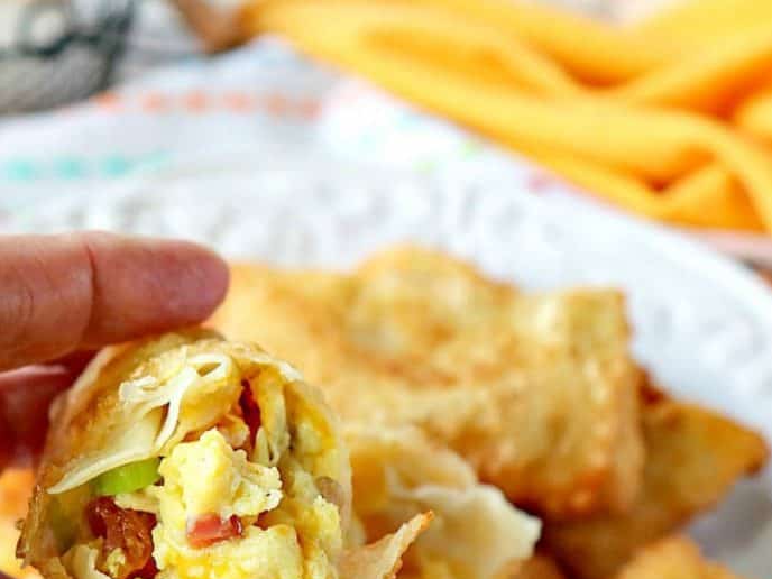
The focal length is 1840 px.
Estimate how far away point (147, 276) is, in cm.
29.6
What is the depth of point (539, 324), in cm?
37.3
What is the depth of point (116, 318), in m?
0.295
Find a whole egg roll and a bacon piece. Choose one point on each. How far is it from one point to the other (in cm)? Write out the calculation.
Whole egg roll: pixel (207, 513), depth ≈ 24.5 cm
Bacon piece: pixel (123, 539), depth ≈ 25.6 cm
Difference in the image plane ≈ 1.3 cm
Depth difference = 25.6 − 24.5 = 1.1 cm
Distance = √(difference in the image plane² + depth difference²) = √(1.3² + 1.1²) = 1.7 cm
